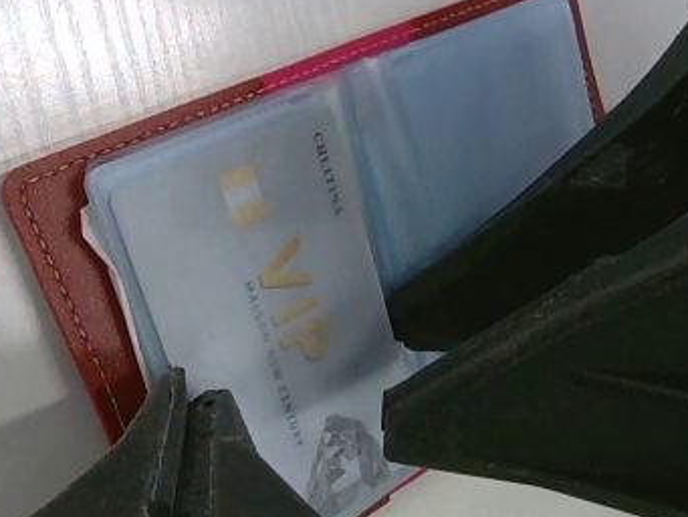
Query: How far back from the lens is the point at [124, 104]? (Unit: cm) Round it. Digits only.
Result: 15
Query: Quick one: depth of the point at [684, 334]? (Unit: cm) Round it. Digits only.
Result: 13
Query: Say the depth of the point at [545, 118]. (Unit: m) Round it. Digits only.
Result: 0.21
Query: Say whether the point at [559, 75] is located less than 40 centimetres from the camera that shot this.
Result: yes
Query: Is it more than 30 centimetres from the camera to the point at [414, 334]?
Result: no
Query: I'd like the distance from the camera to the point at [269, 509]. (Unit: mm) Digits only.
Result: 85
